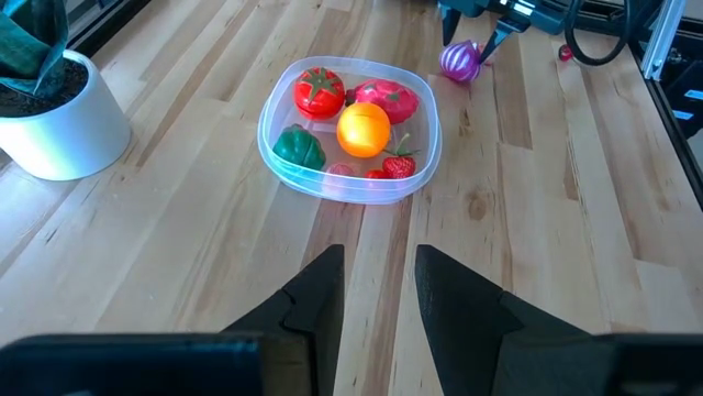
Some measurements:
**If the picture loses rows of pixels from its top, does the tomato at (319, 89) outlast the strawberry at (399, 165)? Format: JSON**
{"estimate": "no"}

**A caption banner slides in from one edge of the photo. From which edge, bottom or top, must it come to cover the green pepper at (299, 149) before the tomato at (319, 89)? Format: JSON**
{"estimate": "bottom"}

